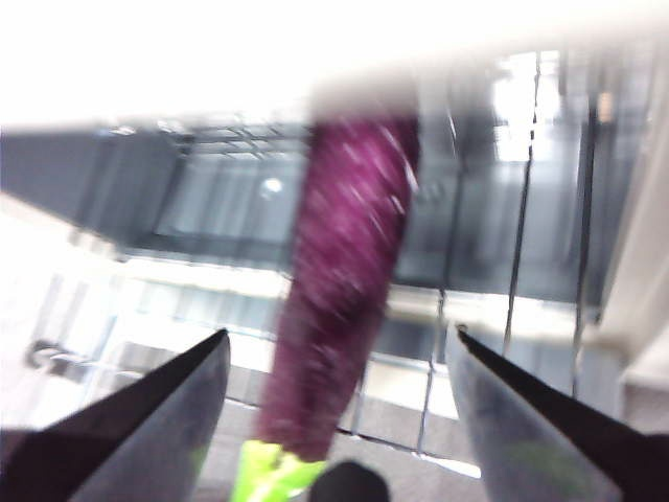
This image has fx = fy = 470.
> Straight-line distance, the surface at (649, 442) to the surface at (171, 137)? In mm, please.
about 296 mm
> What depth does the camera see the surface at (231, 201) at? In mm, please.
about 289 mm
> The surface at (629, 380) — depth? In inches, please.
about 7.9 in
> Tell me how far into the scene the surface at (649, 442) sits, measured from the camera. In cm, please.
about 6.1 cm
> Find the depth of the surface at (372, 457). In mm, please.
about 231 mm
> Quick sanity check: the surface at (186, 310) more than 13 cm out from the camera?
yep
